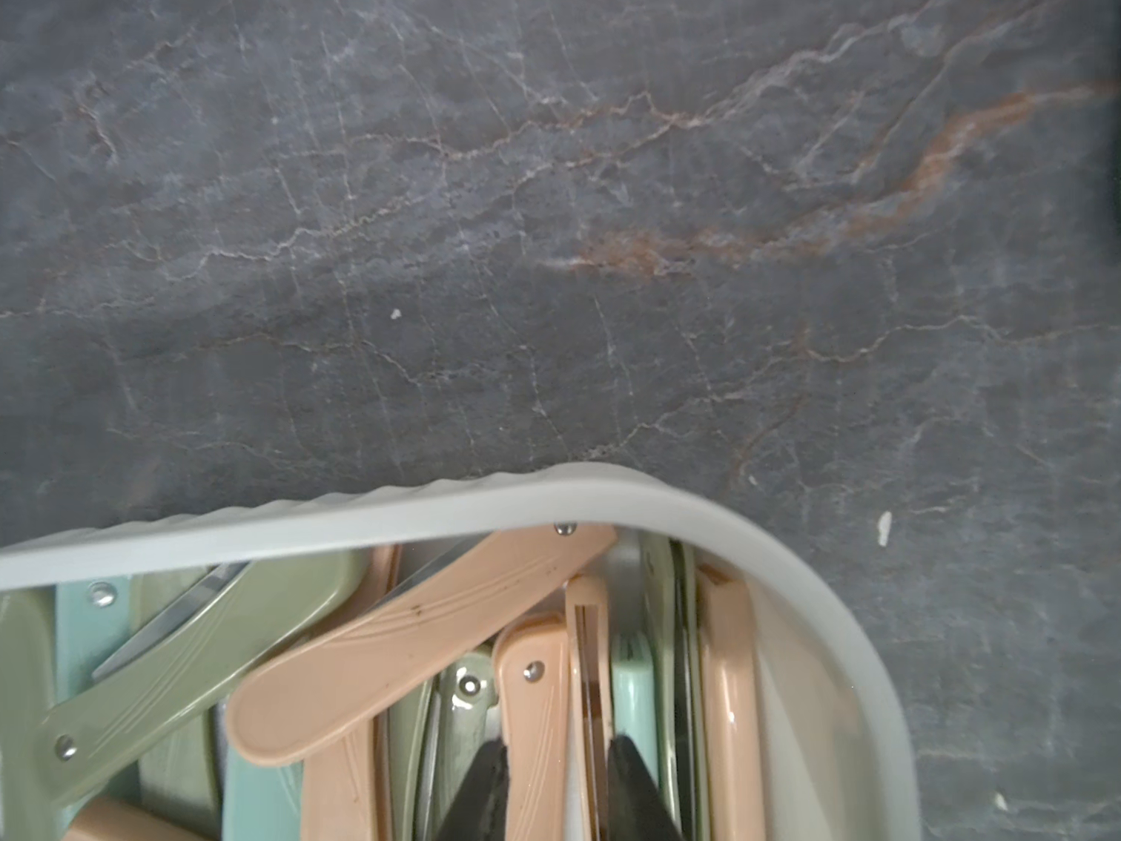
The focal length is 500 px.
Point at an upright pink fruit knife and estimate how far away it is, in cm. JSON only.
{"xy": [534, 713], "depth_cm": 12.8}
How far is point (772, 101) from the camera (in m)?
0.124
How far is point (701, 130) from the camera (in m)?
0.126
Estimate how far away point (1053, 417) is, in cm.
12.7
